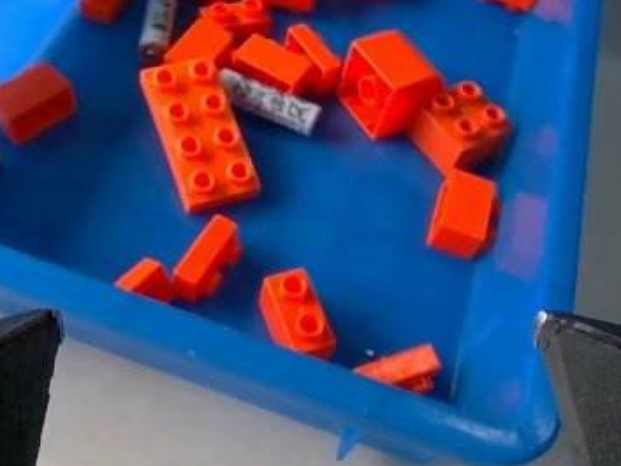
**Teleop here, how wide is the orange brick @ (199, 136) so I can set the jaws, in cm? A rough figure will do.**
About 3 centimeters.

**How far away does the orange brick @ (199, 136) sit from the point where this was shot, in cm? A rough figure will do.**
About 26 centimeters.

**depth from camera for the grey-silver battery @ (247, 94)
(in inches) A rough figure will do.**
About 11 inches.

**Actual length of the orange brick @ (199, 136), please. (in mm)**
About 59 millimeters.

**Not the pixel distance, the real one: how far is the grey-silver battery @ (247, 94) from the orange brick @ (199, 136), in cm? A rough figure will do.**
About 3 centimeters.

